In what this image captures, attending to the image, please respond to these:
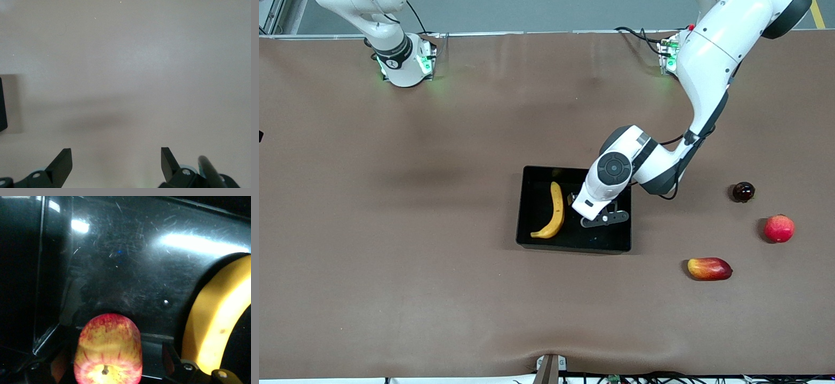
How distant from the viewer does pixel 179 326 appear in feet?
0.616

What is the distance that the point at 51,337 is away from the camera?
7.58 inches

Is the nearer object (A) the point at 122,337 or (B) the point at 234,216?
(A) the point at 122,337

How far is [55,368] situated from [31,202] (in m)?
0.155

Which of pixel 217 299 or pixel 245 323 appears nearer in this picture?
pixel 217 299

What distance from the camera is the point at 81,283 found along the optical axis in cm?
17.4

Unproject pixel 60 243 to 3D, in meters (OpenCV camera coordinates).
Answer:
(-0.068, -0.049, 0.162)

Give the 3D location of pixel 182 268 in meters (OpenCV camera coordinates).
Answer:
(0.063, -0.023, 0.168)

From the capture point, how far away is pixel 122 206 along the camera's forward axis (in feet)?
0.499

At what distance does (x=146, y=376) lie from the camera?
0.208 metres

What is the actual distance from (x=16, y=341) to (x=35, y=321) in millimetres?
40

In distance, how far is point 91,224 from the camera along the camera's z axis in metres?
0.157

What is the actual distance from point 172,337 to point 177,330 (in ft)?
0.041

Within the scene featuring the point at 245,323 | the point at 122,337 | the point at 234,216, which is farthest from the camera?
the point at 245,323

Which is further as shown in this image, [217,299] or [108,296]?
[108,296]

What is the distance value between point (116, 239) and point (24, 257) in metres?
0.101

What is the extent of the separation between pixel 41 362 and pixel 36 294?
91 millimetres

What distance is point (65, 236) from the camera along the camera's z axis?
6.30 inches

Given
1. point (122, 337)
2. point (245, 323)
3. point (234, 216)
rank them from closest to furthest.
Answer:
point (122, 337)
point (234, 216)
point (245, 323)

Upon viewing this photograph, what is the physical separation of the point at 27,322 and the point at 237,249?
0.830ft

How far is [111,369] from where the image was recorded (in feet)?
0.419

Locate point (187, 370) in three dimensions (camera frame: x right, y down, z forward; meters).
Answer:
(0.041, 0.054, 0.101)

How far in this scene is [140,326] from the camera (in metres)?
0.188
